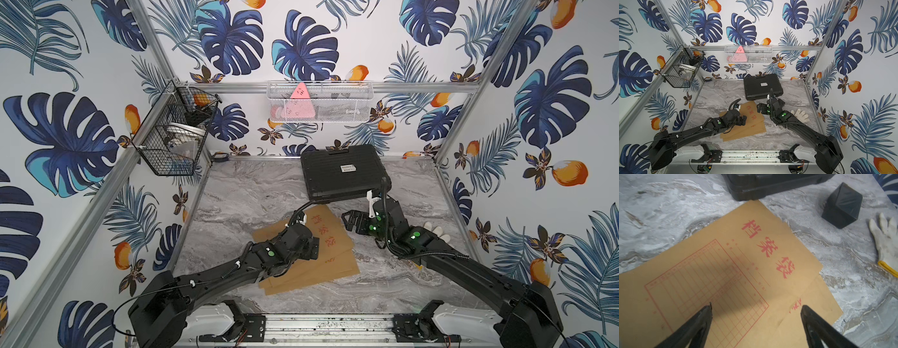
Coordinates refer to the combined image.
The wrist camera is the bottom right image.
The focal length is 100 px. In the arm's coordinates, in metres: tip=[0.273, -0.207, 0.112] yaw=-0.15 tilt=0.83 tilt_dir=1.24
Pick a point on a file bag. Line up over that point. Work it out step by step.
File bag: at (724, 264)
Going straight down, the gripper lands at: (746, 302)
Offset right in the picture ≈ -0.046 m
Offset up in the picture ≈ 0.068 m
Picture right, in the arm's axes = (cos(yaw), sin(yaw)) = (cos(-0.15), sin(-0.15)) = (0.989, -0.149)
Picture up, in the arm's axes = (-sin(yaw), cos(yaw)) = (0.149, 0.989)
Move = offset right × picture right + offset up × picture up = -0.046 × (0.989, -0.149) + 0.068 × (0.149, 0.989) = (-0.035, 0.074) m
Goal = tip + move = (0.273, -0.207) + (-0.035, 0.074) = (0.238, -0.133) m
Distance to move = √((-0.035)² + 0.074²) = 0.082 m
Lined up already (within 0.02 m)? 0.082 ≥ 0.02, so no
